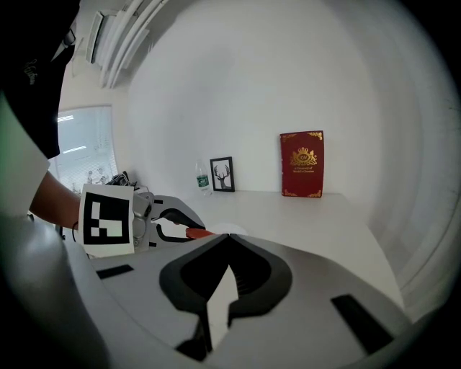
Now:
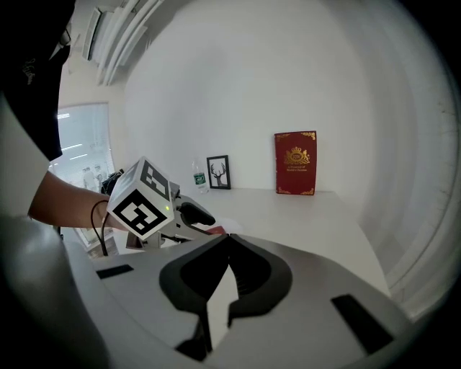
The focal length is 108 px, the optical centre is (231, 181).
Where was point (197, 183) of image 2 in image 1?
[199, 185]
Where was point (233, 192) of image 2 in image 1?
[237, 194]
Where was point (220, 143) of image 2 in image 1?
[223, 144]
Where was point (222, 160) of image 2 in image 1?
[226, 162]
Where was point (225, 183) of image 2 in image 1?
[228, 185]
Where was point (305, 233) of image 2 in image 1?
[314, 237]
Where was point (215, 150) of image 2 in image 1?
[219, 152]
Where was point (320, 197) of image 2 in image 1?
[328, 199]
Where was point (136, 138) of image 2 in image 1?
[139, 140]
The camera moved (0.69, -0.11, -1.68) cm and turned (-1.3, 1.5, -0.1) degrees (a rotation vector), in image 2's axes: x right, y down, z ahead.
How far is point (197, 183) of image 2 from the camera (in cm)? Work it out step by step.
Match in image 1: (199, 185)
Lens distortion: small
Corrected for the turn = (199, 185) rotated by (1.3, -1.5, 0.1) degrees = (196, 183)
Disparity in x = 196 − 197 = -1 px, too small to triangulate
Depth ≈ 59.9 cm
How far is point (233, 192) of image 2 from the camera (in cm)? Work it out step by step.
Match in image 1: (237, 194)
Lens distortion: small
Corrected for the turn = (237, 194) rotated by (1.3, -1.5, 0.1) degrees = (234, 192)
Disparity in x = 234 − 233 = 1 px, too small to triangulate
Depth ≈ 59.0 cm
